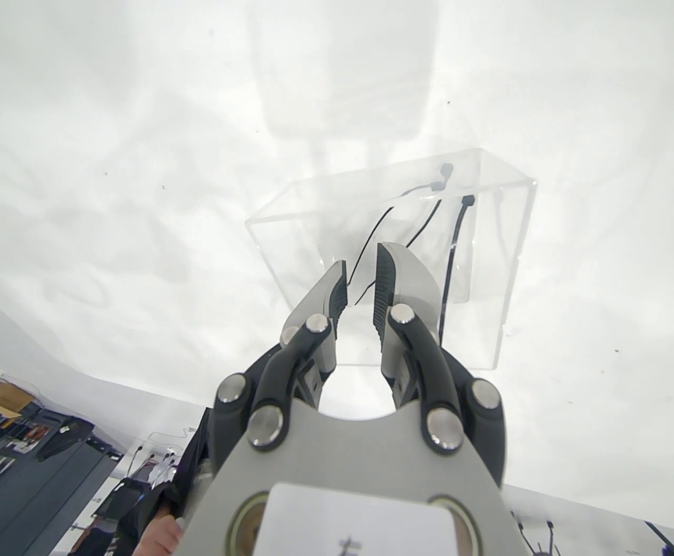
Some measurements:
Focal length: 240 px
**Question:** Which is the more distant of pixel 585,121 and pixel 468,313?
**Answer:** pixel 468,313

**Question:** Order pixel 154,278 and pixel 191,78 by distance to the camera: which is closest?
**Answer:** pixel 191,78

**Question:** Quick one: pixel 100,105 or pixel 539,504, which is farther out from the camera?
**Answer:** pixel 539,504

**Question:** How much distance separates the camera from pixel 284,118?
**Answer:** 4.1 inches

